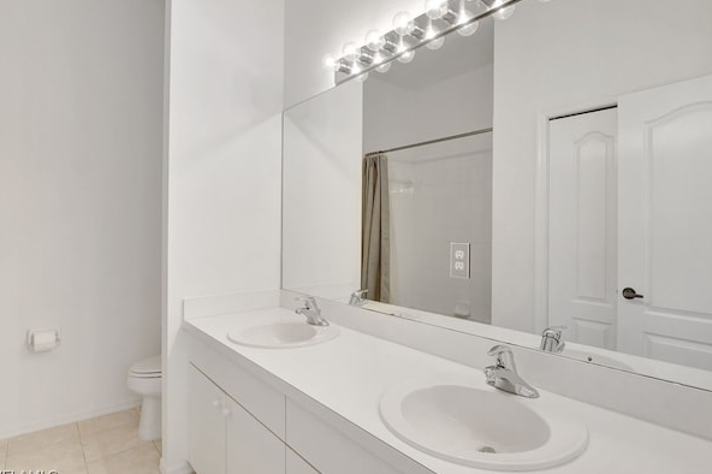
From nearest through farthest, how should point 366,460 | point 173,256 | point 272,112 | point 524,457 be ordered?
point 524,457 → point 366,460 → point 173,256 → point 272,112

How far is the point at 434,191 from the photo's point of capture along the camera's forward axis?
146 centimetres

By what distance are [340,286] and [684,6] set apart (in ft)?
4.91

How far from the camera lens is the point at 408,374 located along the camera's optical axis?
120 cm

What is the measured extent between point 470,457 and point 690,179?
2.55 ft

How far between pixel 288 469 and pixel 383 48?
1.58 meters

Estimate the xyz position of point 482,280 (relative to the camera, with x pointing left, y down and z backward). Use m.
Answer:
(-0.43, 0.15, -1.31)

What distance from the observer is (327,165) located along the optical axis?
1.97 metres

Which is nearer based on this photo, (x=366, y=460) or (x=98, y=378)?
(x=366, y=460)

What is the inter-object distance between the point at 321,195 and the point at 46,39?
192 cm

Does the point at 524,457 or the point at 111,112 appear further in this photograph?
the point at 111,112

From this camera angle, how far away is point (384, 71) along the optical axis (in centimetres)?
166

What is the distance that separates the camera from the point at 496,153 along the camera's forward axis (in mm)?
1260

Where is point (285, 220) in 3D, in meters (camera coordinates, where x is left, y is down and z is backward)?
(0.40, -0.09, -2.22)

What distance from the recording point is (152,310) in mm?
2691

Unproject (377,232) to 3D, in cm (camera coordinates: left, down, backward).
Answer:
(-9, -2, -171)

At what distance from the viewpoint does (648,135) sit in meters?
0.93

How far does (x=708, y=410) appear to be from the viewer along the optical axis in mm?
828

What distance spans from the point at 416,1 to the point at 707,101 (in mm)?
1069

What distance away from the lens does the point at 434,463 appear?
73 cm

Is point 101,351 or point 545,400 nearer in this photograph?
point 545,400

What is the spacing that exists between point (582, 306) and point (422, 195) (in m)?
0.67

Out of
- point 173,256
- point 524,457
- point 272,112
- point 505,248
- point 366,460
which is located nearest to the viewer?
point 524,457
